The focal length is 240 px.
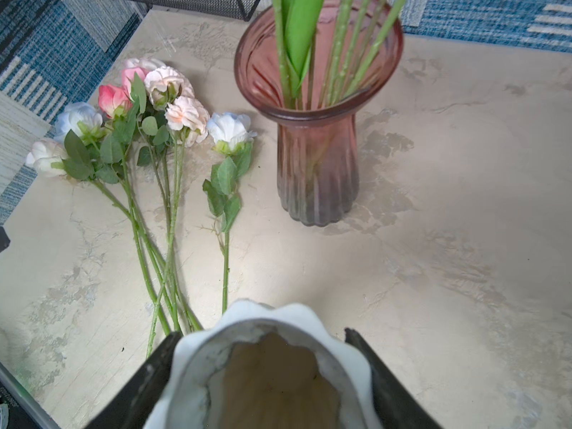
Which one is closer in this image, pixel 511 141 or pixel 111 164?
pixel 511 141

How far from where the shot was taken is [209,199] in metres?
0.338

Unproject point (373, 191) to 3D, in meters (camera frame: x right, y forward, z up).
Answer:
(0.115, 0.339, 0.029)

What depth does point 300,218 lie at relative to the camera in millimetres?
311

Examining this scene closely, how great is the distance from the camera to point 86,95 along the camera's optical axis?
536 mm

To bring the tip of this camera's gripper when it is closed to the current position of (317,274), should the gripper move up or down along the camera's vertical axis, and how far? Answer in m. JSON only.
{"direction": "down", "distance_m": 0.022}

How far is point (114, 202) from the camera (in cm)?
38.7

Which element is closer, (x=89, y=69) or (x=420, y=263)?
(x=420, y=263)

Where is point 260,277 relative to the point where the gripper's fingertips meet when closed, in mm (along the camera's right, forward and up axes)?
(-24, 228, -29)

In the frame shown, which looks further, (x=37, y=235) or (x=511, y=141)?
(x=37, y=235)

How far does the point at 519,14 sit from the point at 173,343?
55.4cm

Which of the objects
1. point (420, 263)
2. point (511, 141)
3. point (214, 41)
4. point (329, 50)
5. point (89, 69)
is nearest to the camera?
point (329, 50)

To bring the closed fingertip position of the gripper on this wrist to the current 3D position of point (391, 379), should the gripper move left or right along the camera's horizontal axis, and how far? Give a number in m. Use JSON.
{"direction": "right", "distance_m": 0.041}

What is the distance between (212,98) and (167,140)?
115 mm

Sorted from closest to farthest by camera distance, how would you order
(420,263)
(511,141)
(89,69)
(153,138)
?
(420,263) < (511,141) < (153,138) < (89,69)

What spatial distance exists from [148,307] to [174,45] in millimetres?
495

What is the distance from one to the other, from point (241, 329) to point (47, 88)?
689mm

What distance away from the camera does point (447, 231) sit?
313mm

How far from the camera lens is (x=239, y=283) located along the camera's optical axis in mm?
323

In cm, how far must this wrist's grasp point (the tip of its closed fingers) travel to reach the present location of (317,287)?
22.4

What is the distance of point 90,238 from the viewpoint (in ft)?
1.232

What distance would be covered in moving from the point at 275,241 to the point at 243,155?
127 millimetres

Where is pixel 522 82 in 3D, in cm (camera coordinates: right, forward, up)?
(31.8, 36.0, 16.8)

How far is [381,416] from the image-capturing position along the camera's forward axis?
69 millimetres

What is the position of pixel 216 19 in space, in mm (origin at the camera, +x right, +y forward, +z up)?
(-151, 498, 390)

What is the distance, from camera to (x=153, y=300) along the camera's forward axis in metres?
0.325

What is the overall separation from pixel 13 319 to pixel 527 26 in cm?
88.5
